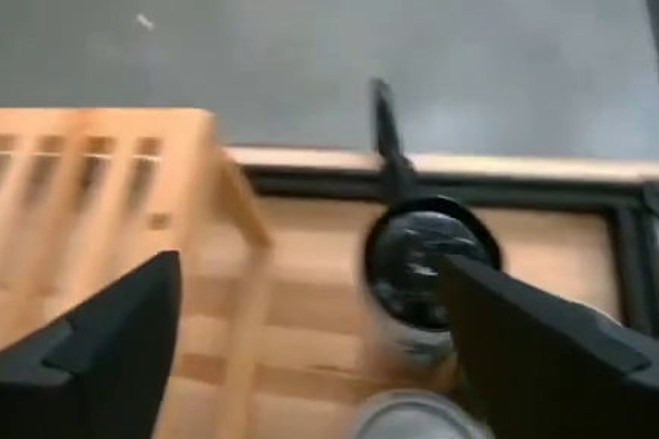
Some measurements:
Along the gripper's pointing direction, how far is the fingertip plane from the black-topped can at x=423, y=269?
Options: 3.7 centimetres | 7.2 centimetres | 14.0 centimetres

7.2 centimetres

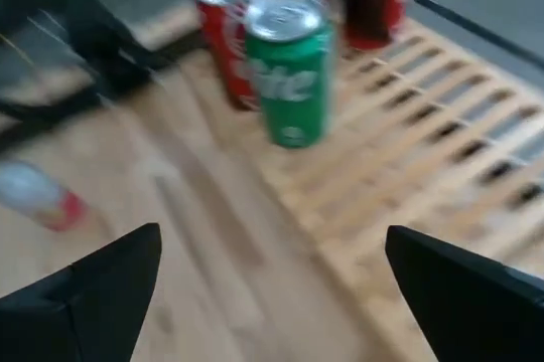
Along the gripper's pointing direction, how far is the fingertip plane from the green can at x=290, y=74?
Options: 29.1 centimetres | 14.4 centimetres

14.4 centimetres

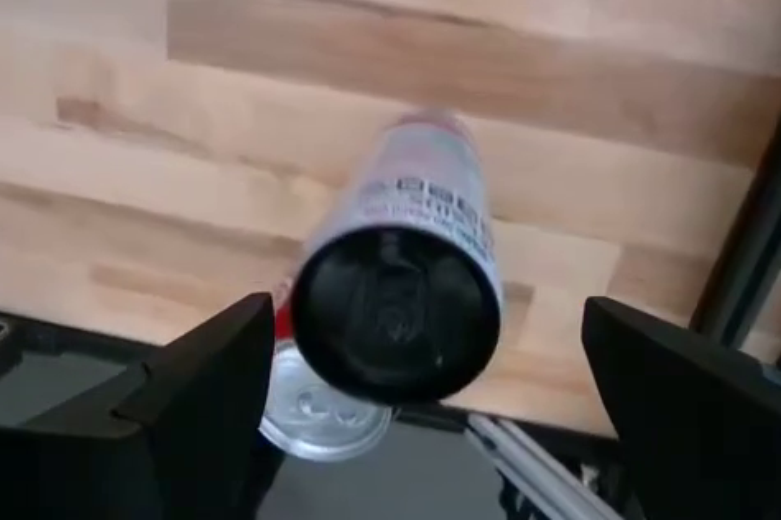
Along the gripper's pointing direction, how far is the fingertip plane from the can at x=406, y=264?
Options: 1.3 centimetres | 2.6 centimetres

2.6 centimetres

